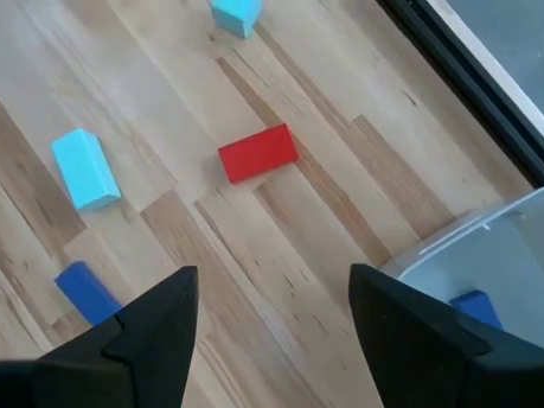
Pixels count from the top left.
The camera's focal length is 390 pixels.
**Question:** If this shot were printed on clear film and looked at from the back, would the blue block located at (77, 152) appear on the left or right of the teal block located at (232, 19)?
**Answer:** right

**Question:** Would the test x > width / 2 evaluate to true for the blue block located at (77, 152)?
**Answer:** no

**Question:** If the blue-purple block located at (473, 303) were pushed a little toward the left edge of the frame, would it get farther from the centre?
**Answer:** no

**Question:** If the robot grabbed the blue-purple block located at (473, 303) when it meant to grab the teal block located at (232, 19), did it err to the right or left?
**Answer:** right

